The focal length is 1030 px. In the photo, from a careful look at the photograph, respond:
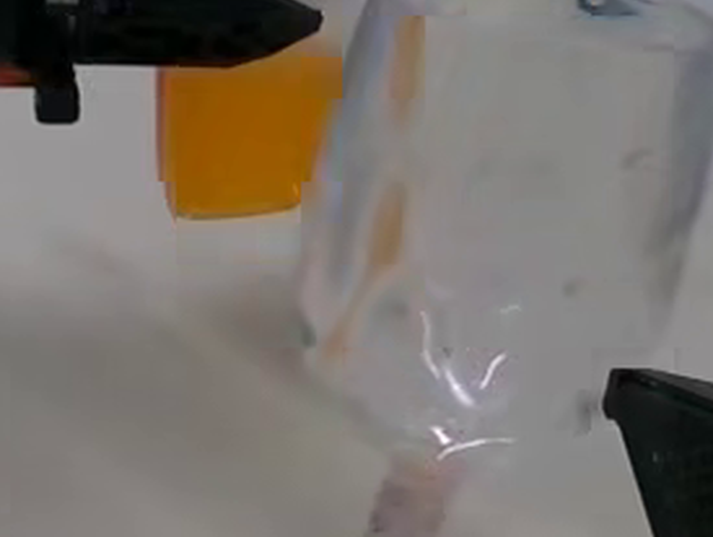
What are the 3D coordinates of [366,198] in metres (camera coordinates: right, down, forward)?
(0.001, -0.013, 0.191)

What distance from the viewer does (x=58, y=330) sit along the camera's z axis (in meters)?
0.38

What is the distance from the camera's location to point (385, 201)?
190 mm

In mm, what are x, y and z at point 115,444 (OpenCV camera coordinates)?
(-78, 58, 325)

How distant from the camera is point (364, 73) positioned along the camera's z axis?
0.620 feet

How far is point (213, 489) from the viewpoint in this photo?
316 mm

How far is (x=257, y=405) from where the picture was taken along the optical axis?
1.169ft

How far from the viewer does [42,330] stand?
378 millimetres

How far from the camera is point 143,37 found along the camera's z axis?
0.31 metres

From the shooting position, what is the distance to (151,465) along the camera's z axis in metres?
0.32
